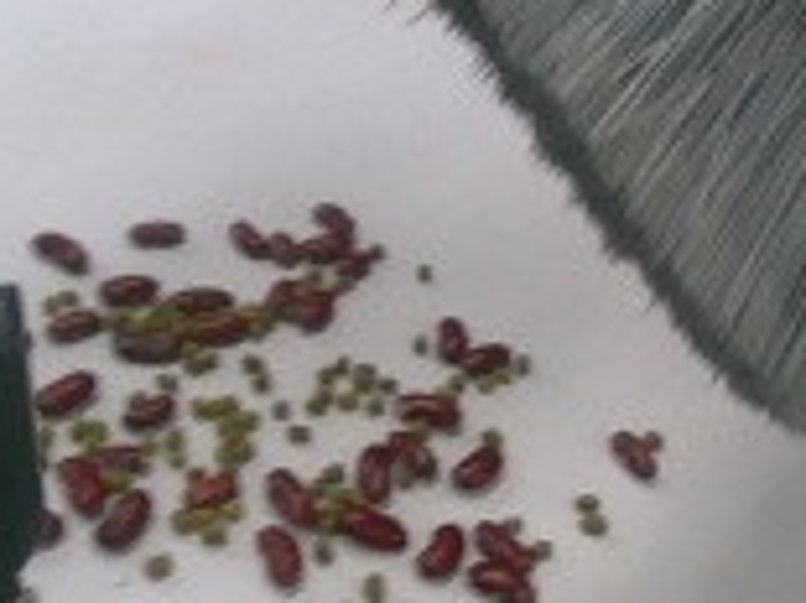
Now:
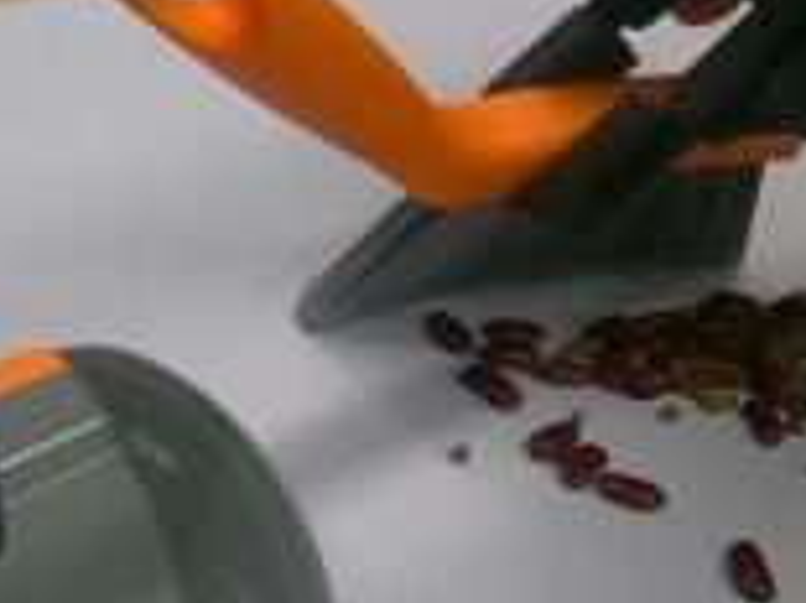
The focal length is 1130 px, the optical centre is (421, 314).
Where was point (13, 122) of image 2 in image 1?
out of view
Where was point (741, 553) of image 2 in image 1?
out of view
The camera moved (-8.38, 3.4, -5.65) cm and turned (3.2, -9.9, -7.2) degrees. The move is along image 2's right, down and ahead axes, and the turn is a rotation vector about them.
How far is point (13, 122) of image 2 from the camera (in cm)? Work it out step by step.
Match in image 1: out of view, so can't triangulate
Depth by eye ≈ 35.1 cm
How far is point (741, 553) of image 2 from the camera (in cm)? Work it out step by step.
Match in image 1: out of view, so can't triangulate
Depth by eye ≈ 24.9 cm
